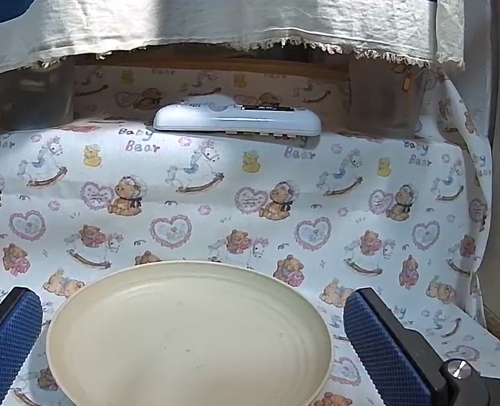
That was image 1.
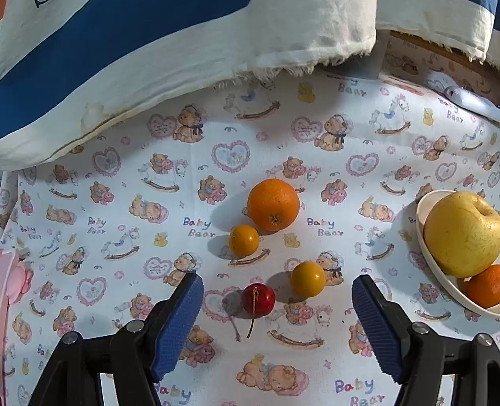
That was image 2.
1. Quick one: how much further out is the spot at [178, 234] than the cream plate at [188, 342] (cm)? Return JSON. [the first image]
{"result_cm": 6.7}
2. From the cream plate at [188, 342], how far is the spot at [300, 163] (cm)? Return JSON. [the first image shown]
{"result_cm": 17.3}
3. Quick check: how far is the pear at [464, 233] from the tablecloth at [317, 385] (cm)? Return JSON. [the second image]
{"result_cm": 17.0}
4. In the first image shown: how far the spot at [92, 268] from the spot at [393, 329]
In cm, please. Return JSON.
{"result_cm": 29.5}
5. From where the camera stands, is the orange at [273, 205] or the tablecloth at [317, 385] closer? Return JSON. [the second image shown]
{"result": "tablecloth"}
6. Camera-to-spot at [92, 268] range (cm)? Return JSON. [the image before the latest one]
{"result_cm": 31.4}
